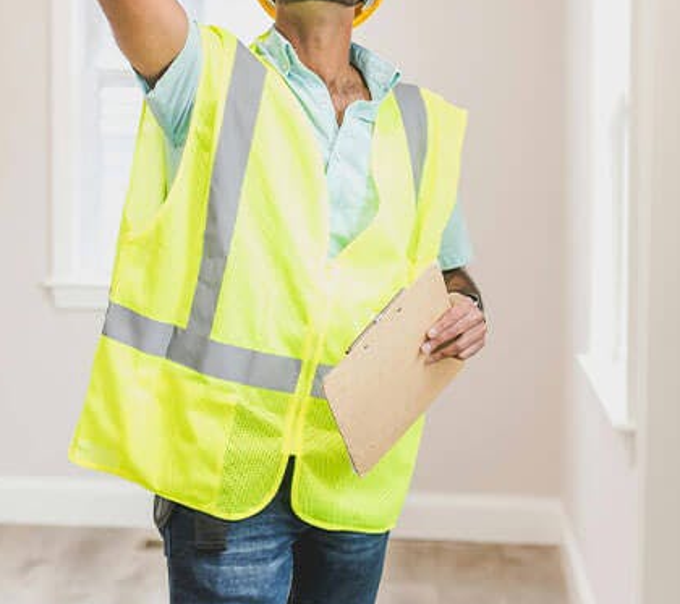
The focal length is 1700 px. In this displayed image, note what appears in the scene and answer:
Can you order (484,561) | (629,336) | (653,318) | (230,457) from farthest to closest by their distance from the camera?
(484,561) > (629,336) > (653,318) > (230,457)

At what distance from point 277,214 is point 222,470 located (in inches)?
12.9

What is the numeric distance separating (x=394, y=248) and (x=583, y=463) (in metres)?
2.76

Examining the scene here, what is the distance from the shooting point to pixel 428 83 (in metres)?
5.43

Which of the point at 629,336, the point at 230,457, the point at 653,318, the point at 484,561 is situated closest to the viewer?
the point at 230,457

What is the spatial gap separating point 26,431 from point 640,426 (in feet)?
10.4

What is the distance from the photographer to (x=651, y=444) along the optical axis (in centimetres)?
276

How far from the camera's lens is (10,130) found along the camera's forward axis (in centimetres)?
555

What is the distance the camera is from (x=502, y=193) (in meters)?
5.43

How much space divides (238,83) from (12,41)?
3559 mm

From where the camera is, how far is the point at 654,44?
2.75 meters

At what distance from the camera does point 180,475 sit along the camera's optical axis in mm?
2117

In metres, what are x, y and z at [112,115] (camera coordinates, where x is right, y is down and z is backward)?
(-0.77, -0.63, -5.70)

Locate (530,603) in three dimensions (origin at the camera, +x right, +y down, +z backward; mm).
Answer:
(536, 848, -4801)

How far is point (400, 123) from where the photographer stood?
2.28m

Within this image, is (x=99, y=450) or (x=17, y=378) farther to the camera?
(x=17, y=378)

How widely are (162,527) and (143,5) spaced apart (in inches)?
26.0

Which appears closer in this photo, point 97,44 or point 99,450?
point 99,450

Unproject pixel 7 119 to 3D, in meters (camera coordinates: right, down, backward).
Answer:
(-1.09, -0.60, -5.55)

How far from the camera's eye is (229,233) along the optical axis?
83.6 inches

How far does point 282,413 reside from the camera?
2.15 meters

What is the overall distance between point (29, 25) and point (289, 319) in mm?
3602

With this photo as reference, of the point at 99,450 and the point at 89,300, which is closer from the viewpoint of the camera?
the point at 99,450
